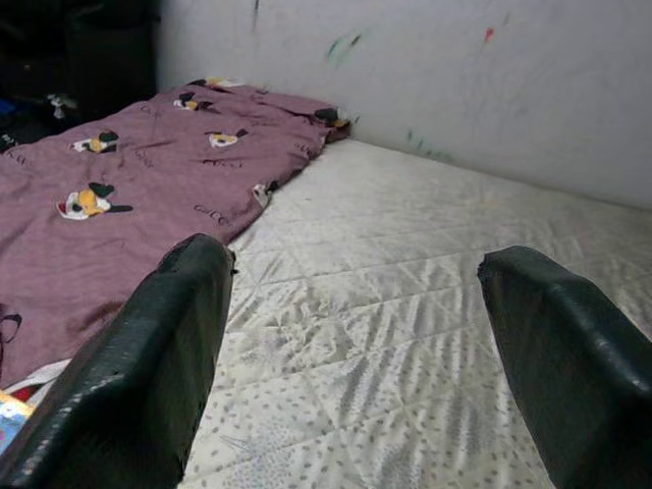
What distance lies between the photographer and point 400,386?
550 millimetres

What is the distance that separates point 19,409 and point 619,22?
54.23 inches

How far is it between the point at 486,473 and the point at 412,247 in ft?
1.480

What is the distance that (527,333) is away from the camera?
0.270ft

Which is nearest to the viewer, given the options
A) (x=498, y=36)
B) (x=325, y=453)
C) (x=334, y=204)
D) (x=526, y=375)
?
(x=526, y=375)

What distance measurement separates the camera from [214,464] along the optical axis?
1.425 ft

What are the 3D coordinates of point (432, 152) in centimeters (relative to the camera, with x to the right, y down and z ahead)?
(34.1, -28.1, 129.7)

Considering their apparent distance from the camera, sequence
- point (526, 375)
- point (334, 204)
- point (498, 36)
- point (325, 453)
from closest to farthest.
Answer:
point (526, 375), point (325, 453), point (334, 204), point (498, 36)

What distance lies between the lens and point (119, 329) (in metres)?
0.061

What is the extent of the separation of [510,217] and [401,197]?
27.3cm

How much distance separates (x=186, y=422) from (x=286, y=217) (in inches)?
31.64

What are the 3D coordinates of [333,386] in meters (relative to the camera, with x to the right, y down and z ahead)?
(0.013, 0.186, 0.535)

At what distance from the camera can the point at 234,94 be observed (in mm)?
1324

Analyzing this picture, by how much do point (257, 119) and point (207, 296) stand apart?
1225mm

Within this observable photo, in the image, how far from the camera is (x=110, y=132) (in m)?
1.058

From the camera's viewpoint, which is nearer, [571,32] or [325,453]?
[325,453]

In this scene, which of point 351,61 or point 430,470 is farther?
point 351,61

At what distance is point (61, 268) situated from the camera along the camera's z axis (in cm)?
62.3

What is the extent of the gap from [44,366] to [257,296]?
0.936 ft

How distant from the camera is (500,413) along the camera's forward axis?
0.538 m

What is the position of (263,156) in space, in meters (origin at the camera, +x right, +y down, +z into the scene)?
(-0.152, -0.216, 1.045)

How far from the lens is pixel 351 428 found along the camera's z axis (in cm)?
48.9

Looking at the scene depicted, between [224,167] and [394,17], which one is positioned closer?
[224,167]
